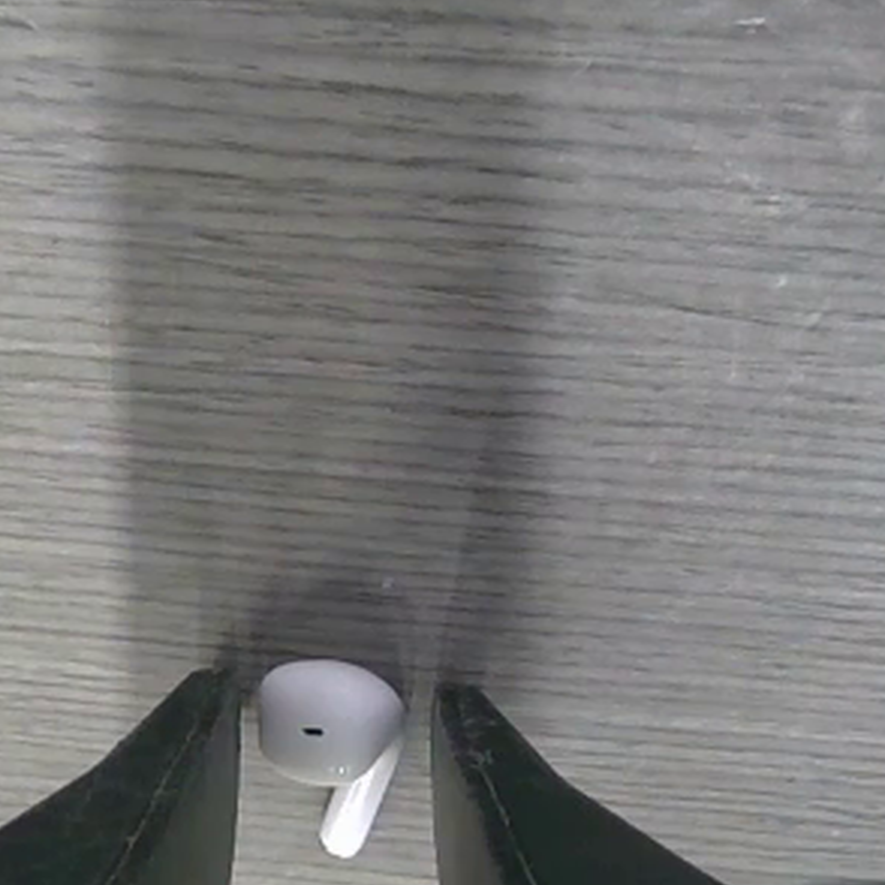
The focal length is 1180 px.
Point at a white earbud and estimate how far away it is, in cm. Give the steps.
Location: (329, 714)
Edge pixels: (269, 758), (398, 758)
Apparent size = 398 − 269 = 129 px
True size ≈ 1.6 cm
Depth = focal length × true size ÷ apparent size = 1180 × 1.6 ÷ 129 = 14.6 cm
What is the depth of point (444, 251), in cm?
12.2
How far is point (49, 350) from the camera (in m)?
0.130
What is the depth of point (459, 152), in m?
0.117
